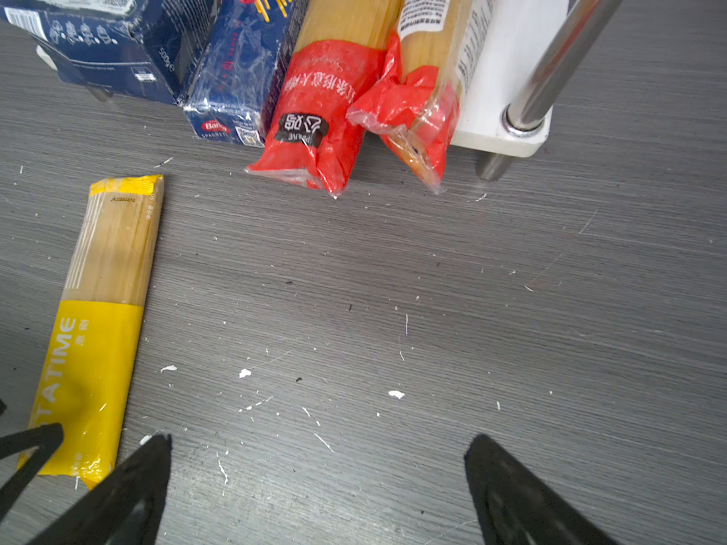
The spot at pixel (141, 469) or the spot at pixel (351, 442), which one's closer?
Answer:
The spot at pixel (141, 469) is closer.
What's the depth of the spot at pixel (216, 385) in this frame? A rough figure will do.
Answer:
Roughly 10 in from the viewpoint.
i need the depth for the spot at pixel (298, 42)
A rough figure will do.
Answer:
The spot at pixel (298, 42) sits about 9 in away.
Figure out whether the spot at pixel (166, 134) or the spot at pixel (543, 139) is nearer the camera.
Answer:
It looks like the spot at pixel (543, 139) is nearer.
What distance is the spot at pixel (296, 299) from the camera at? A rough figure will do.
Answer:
About 11 in.
